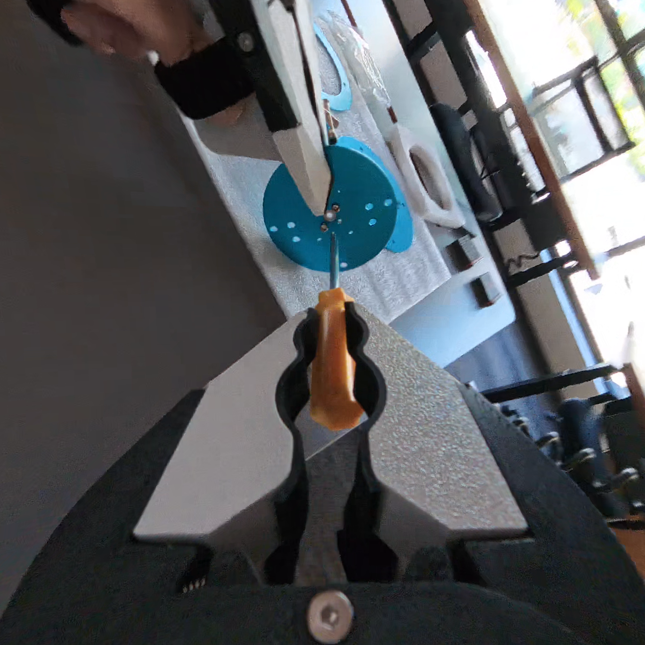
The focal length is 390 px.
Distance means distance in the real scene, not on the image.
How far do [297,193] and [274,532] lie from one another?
0.641 ft

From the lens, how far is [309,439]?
0.219 meters

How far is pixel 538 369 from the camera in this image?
301.8 centimetres

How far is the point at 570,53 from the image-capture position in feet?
9.457

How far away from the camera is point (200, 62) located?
16.5 centimetres

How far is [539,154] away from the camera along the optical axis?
45.11 inches

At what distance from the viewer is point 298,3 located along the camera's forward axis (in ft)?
0.601

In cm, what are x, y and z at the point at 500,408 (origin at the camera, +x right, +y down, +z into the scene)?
(99.2, 49.0, 210.6)

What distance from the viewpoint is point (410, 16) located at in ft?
10.768

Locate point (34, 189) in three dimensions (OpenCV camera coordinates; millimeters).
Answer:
(-116, -53, 167)

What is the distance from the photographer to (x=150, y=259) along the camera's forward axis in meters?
0.192

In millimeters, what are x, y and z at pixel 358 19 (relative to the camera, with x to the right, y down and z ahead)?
(49, -399, 545)

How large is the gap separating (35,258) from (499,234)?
3358 mm

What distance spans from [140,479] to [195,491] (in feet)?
0.038

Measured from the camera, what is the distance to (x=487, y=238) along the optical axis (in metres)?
3.133

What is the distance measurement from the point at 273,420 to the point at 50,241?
13.6 cm

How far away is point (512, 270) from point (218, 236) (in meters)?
3.168

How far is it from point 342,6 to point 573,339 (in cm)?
315.1
